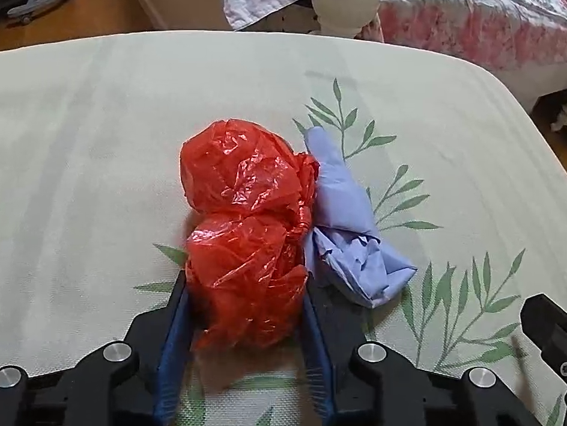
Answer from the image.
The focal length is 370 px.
Question: Tell me whether the lilac cloth seen at (357, 260) needs to go down or up in the image to reach the red plastic bag seen at (253, 190). Return JSON.
Answer: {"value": "up"}

Question: Does the width of the red plastic bag seen at (253, 190) fall short of 3 inches? Return JSON.
Answer: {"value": true}

Question: In the wrist camera image, does the lilac cloth seen at (357, 260) need to be moved right or left to be at the red plastic bag seen at (253, 190)? Return JSON.
Answer: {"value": "left"}

